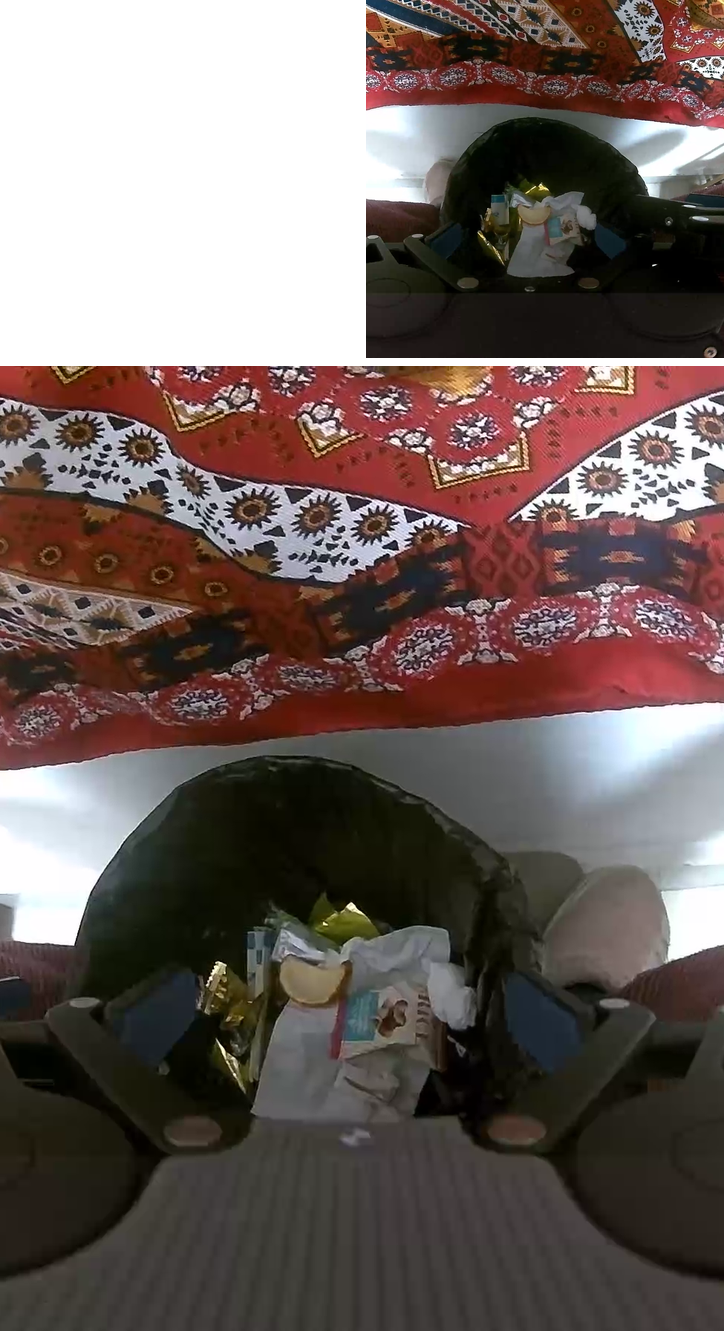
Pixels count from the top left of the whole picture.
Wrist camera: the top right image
Are the camera and the patterned red cloth at <531, 55> separated by more than 8 centimetres? Yes or no?
=> yes
Please identify which of the surface at <395, 185> and the surface at <644, 50> is nearest the camera.
=> the surface at <644, 50>
Say the depth of the surface at <664, 48>. (in cm) Roughly is fine. Don't use digits.
=> fifteen centimetres
Of the surface at <474, 75> and the surface at <432, 254>, which sits deeper in the scene?
=> the surface at <474, 75>
